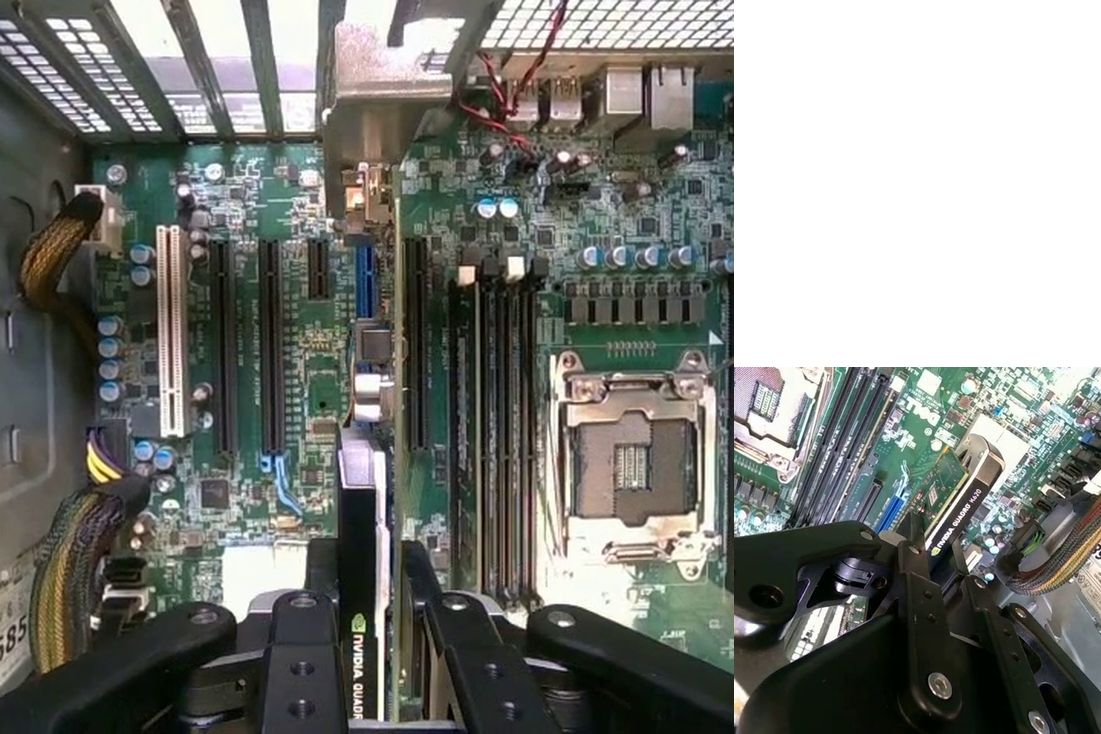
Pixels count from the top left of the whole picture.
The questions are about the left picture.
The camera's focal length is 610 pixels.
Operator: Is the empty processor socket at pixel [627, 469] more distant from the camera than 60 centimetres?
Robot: no
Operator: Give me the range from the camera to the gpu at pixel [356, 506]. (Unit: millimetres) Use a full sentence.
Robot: Seen from the camera, the gpu at pixel [356, 506] lies at a depth of 149 millimetres.
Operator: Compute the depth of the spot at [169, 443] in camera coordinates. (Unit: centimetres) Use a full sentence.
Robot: The range from the camera to the spot at [169, 443] is 25.1 centimetres.
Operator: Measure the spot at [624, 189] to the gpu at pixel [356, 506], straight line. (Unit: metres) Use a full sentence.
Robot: The actual distance between the spot at [624, 189] and the gpu at pixel [356, 506] is close to 0.198 metres.
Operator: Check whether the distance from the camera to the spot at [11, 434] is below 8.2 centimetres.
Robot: no
